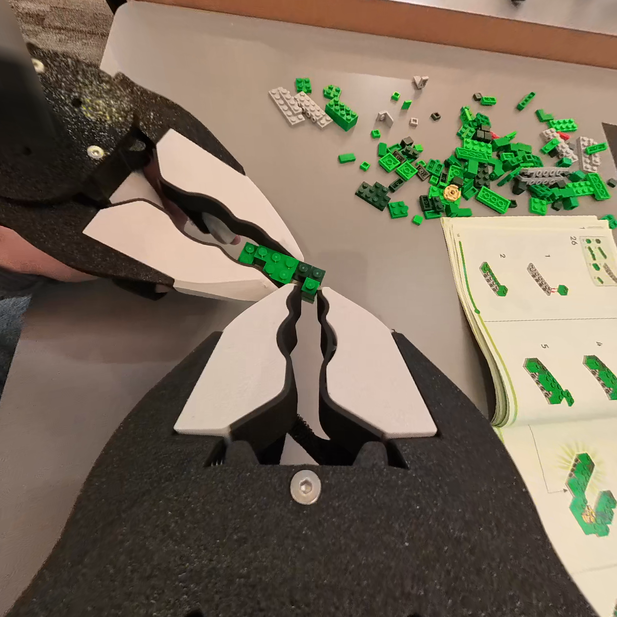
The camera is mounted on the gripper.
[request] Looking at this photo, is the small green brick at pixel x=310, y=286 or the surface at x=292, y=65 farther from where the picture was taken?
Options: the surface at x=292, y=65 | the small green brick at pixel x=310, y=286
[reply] the surface at x=292, y=65
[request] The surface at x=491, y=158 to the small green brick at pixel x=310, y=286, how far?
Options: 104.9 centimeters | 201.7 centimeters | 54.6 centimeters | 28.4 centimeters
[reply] 28.4 centimeters
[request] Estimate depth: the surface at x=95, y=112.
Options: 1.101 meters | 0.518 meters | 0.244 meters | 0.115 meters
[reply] 0.115 meters
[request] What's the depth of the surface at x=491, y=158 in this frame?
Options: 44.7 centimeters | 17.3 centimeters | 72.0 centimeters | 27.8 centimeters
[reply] 27.8 centimeters
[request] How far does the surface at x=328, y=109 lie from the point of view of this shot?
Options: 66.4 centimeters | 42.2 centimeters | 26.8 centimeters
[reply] 26.8 centimeters
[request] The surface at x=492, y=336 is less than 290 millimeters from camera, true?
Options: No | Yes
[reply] Yes
